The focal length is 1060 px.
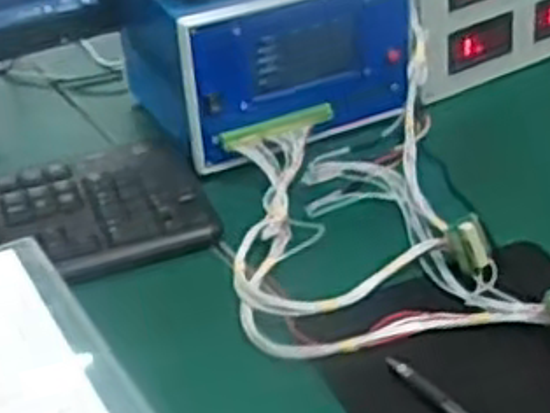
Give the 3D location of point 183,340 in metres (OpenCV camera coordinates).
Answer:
(-0.060, 0.089, 0.710)

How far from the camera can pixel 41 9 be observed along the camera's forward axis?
0.904 m

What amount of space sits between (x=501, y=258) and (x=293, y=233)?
0.154m

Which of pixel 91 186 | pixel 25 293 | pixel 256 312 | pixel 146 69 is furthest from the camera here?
pixel 146 69

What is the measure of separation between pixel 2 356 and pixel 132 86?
52.3 cm

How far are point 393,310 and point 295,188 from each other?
16.6cm

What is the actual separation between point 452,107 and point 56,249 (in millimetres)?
373

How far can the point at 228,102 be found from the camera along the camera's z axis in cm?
84.8

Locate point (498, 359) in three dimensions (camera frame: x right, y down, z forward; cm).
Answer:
(14.1, 9.7, 66.2)

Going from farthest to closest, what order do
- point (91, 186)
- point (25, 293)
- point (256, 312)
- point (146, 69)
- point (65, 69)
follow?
1. point (65, 69)
2. point (146, 69)
3. point (91, 186)
4. point (256, 312)
5. point (25, 293)

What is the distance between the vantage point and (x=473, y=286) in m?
0.735

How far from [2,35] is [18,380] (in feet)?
1.669

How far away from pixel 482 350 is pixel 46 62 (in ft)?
1.840

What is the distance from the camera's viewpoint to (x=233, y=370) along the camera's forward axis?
68.9 cm

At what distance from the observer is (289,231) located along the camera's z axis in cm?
78.1

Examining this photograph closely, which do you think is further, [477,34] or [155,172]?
[477,34]

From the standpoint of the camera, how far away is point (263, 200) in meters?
0.821

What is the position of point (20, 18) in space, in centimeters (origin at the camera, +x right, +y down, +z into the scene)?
(-20.9, -15.6, 90.1)

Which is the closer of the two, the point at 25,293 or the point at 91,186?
the point at 25,293

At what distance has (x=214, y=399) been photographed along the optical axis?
26.75 inches

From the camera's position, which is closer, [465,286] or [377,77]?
[465,286]

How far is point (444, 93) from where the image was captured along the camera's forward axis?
0.942 meters

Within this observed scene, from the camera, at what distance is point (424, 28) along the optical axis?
0.878 meters
